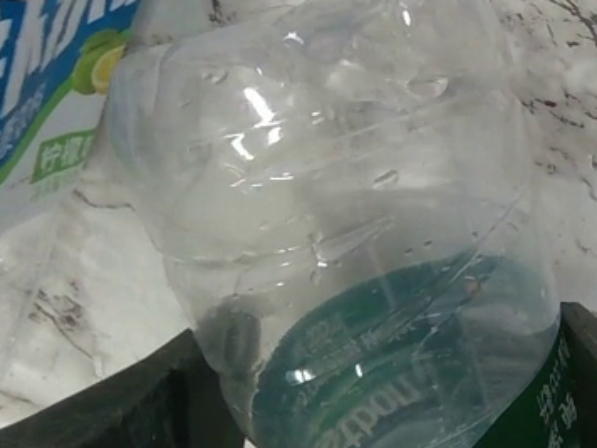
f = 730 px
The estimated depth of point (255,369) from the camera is 0.114 meters.
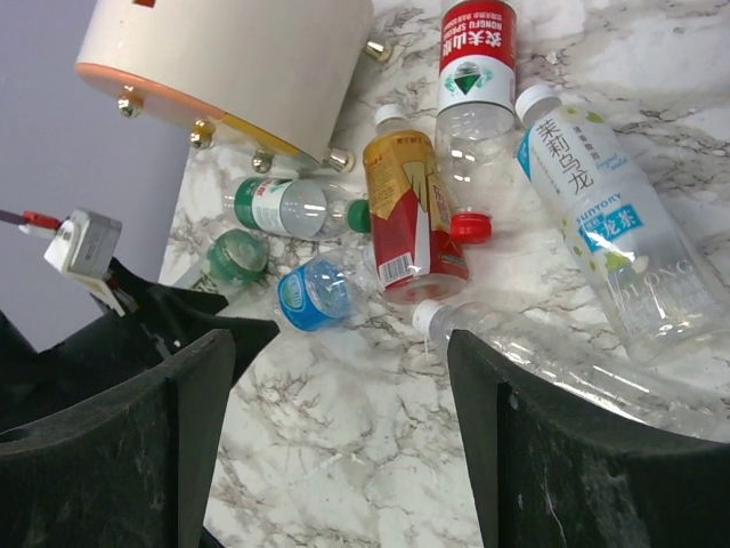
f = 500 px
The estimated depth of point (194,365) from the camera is 0.114 meters.
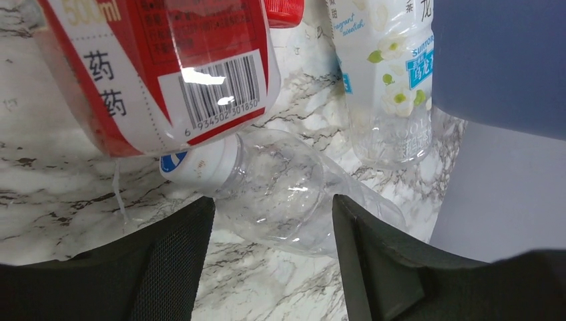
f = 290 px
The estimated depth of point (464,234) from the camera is 0.558 meters.
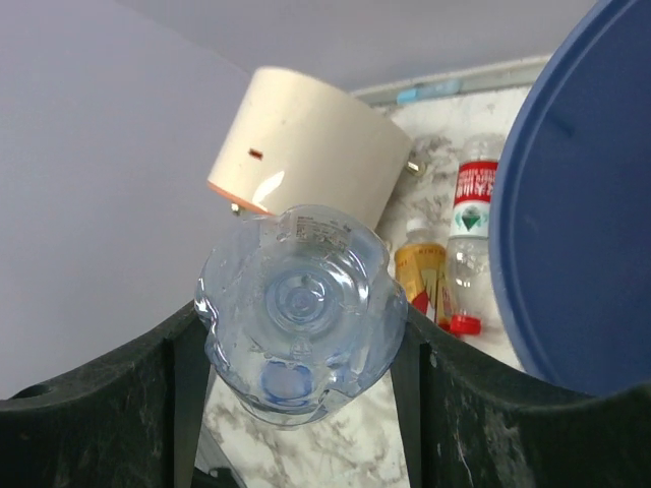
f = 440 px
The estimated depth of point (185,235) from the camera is 0.914 meters.
